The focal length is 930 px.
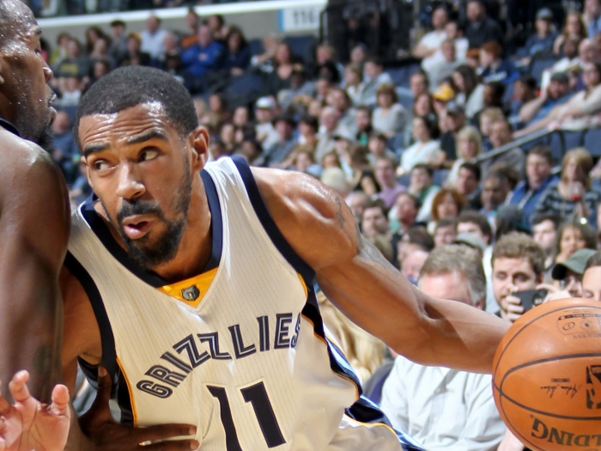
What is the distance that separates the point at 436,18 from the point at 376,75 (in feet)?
4.05

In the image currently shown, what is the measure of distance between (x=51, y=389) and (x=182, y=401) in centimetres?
58

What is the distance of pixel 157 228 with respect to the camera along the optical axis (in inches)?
88.6

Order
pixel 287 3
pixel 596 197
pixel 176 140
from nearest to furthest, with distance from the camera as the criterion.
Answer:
pixel 176 140 < pixel 596 197 < pixel 287 3

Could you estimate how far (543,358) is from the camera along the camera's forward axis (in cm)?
242

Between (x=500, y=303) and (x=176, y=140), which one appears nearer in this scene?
(x=176, y=140)

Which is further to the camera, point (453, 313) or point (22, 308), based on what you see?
point (453, 313)

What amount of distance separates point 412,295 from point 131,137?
0.93m

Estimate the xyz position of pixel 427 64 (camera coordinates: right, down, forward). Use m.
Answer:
(1.61, -2.03, 11.89)

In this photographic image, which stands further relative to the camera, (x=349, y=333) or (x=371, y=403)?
(x=349, y=333)

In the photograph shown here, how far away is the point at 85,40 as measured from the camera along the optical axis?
16.4m

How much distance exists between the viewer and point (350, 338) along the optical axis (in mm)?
4866

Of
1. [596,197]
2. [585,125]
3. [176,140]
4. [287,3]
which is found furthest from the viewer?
[287,3]

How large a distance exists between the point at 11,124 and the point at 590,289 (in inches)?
118

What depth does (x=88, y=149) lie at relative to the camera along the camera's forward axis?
2.24 m

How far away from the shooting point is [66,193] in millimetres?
1992

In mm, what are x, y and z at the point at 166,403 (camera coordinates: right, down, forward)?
(-350, 464, 2408)

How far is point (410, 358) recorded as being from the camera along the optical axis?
271 centimetres

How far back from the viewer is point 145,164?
2243 millimetres

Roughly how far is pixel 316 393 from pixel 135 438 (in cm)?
50

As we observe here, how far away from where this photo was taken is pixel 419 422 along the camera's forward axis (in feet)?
13.6

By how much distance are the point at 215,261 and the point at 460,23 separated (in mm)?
10499

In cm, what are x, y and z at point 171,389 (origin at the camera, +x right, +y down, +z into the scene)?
(-33, 42, 239)
